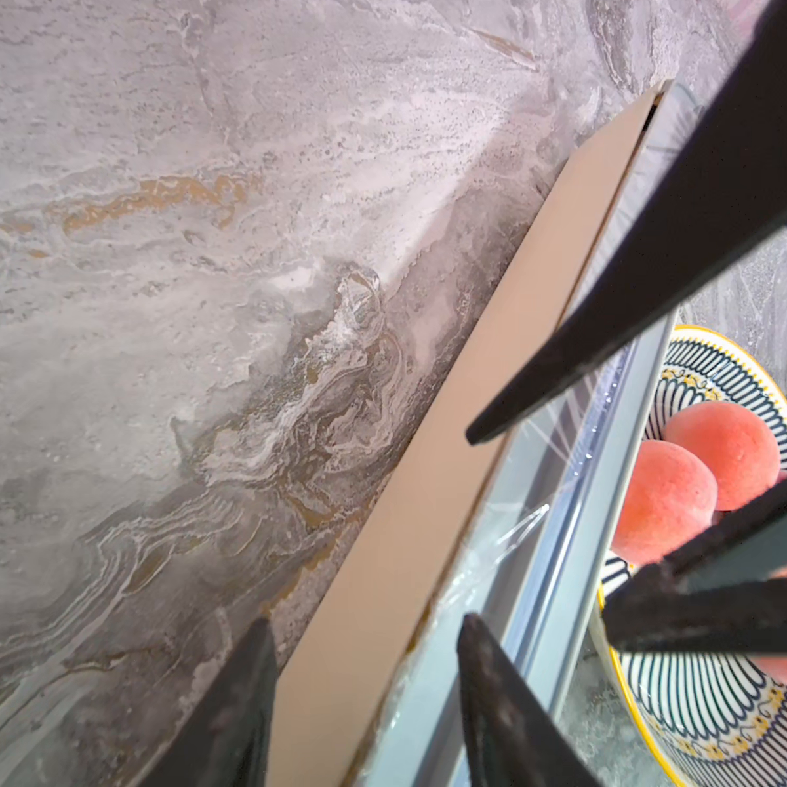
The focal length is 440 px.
Tell me how to nudge the arm so it's aiming right at the patterned plate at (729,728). Reply in plain English.

Adjust 176 millimeters right and 148 millimeters down.

How far must I push the gripper forward so the fingertips line up with the patterned plate? Reply in plain English.

About 58 millimeters, forward only.

